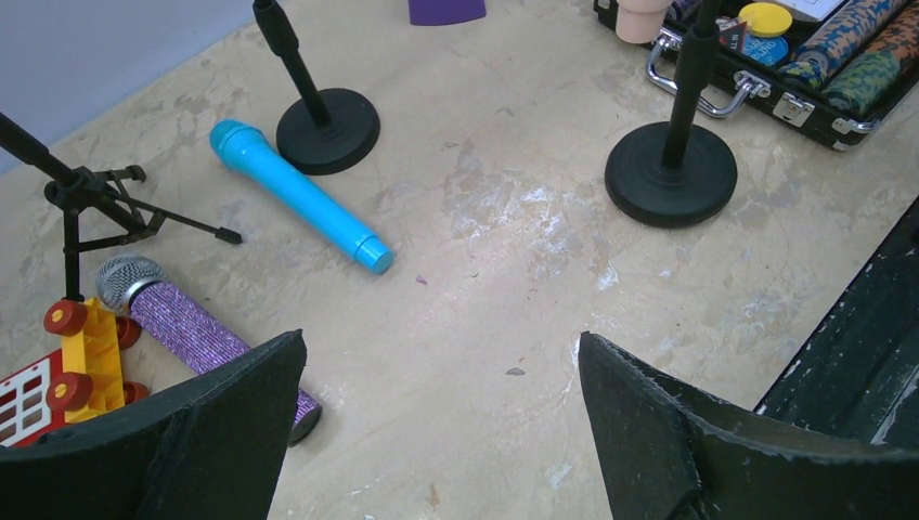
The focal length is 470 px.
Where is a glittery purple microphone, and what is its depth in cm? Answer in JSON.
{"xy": [136, 289], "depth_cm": 38.3}
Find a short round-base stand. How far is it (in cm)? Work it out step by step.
Location: (668, 197)
Endpoints: (606, 170), (736, 181)
Span in the image = sqrt((736 - 606)**2 + (181 - 170)**2) = 130 px
Physical span ~ 10.9 cm
Distance from the camera = focal length * physical span / span in the image = 470 * 10.9 / 130 = 39.4 cm
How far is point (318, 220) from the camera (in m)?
0.412
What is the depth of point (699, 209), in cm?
39.0
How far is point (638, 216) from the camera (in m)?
0.404
